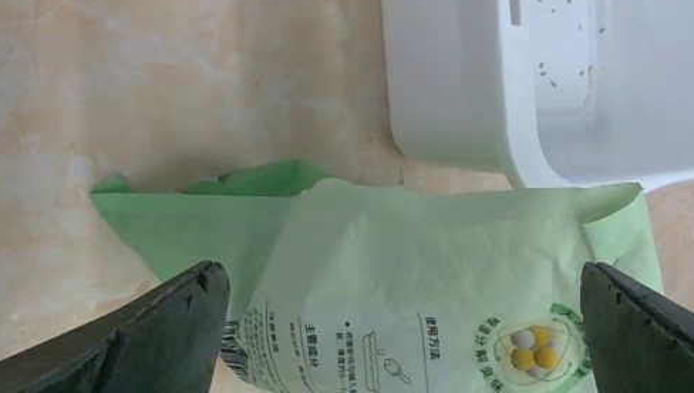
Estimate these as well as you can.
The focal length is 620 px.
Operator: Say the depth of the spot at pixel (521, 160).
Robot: ~0.279 m.
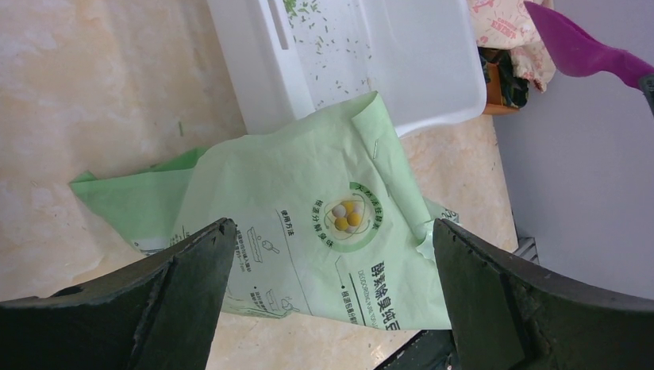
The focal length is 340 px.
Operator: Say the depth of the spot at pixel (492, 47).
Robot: ~0.570 m.
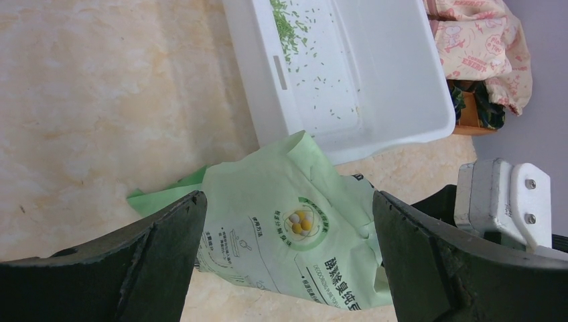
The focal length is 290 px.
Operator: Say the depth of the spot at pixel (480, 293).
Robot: ~0.066 m.
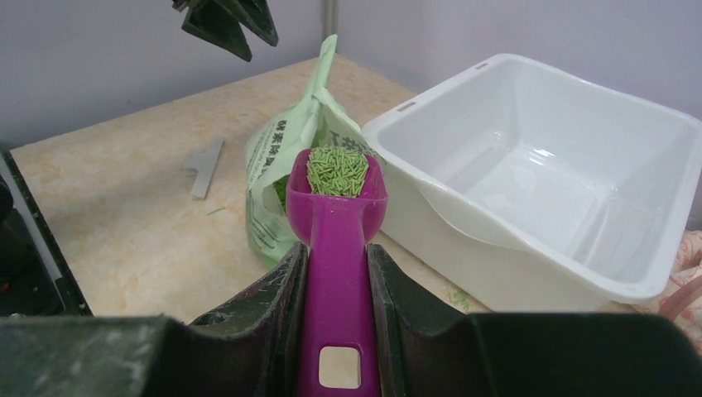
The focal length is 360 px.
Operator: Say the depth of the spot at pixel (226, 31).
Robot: ~0.419 m.
